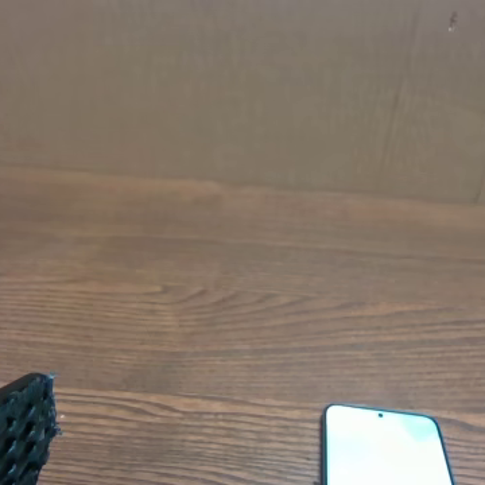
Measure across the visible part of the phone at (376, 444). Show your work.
Real span ≈ 7.7 cm
Edge pixels: (322, 444), (443, 444)
Span in pixels = 443 - 322 = 121 px
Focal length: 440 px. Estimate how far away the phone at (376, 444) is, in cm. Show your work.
Depth = focal length · real span / span in pixels = 440 · 7.7 / 121 = 28.0 cm
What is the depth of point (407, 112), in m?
0.58
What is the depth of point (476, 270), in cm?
46.9
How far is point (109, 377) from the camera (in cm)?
30.7
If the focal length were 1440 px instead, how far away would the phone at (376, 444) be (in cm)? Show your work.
Depth = focal length · real span / span in pixels = 1440 · 7.7 / 121 = 91.6 cm
